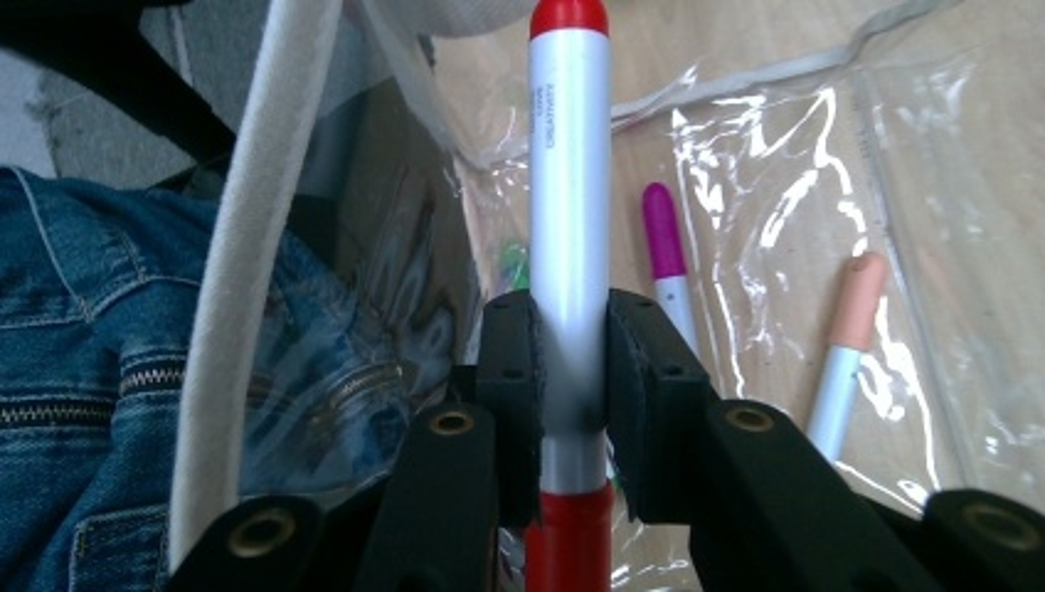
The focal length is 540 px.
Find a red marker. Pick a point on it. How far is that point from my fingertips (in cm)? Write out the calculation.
Where the fingertips would meet: at (563, 327), depth: about 11.2 cm
Red marker: at (568, 543), depth: about 10.5 cm
Forward = object depth - fingertip depth = 10.5 - 11.2 = -0.7 cm
Right of the fingertips: about 0.0 cm
Down from the fingertips: about 4.2 cm
Straight-line distance = sqrt(forward^2 + right^2 + down^2) = sqrt((-0.7)^2 + 0.0^2 + 4.2^2) = 4.3 cm
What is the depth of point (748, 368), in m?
0.26
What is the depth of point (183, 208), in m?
0.34
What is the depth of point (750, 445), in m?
0.07
